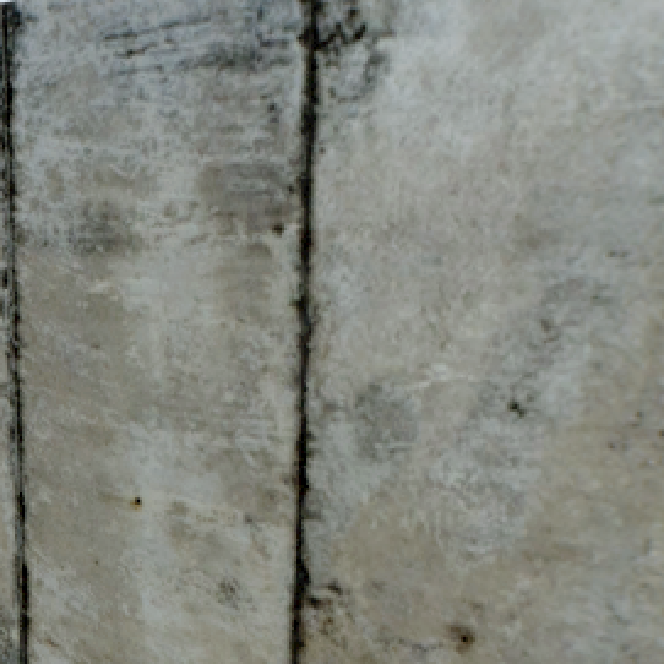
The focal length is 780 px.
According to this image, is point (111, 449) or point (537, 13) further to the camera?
point (111, 449)

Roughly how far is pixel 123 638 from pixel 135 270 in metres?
1.35

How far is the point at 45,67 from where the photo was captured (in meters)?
2.66

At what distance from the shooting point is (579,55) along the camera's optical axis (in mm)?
2009

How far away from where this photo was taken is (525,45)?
2052 mm

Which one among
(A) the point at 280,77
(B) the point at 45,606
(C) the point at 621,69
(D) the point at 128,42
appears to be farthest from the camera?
(B) the point at 45,606

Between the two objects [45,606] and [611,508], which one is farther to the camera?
[45,606]

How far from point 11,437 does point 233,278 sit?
1.20 metres

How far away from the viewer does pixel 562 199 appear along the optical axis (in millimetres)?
2049

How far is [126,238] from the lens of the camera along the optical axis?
8.48ft

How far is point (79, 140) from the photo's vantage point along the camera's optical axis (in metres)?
2.63

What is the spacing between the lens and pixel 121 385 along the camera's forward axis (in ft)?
8.70

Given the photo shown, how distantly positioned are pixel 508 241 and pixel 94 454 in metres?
1.59

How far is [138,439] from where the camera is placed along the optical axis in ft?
8.66

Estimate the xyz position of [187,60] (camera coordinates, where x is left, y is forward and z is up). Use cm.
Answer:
(46, 243, 84)

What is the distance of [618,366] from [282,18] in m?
1.31

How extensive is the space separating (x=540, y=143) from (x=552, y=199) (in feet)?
0.46

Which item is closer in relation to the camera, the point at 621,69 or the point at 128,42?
the point at 621,69

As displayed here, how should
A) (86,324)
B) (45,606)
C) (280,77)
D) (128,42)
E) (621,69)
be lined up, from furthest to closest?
1. (45,606)
2. (86,324)
3. (128,42)
4. (280,77)
5. (621,69)

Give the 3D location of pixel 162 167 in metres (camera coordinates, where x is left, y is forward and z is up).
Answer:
(0.55, 2.50, 0.53)

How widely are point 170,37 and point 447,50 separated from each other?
0.87m

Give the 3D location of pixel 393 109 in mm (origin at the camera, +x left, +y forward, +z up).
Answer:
(-147, 2191, 592)

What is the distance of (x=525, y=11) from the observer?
2.05 m
